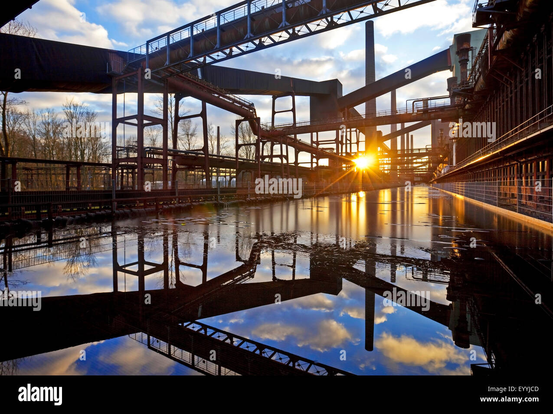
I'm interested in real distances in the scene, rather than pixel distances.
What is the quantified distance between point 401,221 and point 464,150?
42.6 meters

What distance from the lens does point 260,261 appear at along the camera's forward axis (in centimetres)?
556

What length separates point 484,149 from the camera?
85.5 feet

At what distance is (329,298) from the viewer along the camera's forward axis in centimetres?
368

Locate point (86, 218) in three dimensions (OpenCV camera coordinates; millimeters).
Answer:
(-7503, 454, 11986)

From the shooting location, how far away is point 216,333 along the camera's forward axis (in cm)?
276

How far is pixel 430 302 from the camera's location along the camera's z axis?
3.53 m

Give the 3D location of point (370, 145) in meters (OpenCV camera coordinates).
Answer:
(20.98, -13.84, 67.74)

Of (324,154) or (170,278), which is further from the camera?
(324,154)

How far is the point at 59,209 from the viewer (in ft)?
40.1

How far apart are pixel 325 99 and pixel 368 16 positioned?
40220mm

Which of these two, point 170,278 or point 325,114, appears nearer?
point 170,278

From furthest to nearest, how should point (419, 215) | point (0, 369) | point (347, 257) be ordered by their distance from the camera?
point (419, 215) > point (347, 257) > point (0, 369)

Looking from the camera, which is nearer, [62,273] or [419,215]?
[62,273]

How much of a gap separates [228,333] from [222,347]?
0.25m

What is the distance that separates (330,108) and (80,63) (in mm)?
42812

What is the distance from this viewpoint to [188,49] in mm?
19929

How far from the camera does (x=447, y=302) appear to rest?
348 centimetres

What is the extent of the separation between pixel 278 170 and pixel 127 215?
32612 mm

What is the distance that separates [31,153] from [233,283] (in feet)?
117

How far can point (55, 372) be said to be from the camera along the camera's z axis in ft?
7.24

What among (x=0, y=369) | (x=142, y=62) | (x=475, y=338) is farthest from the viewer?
(x=142, y=62)

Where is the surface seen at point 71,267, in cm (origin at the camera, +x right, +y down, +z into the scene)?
(-343, 101, 510)
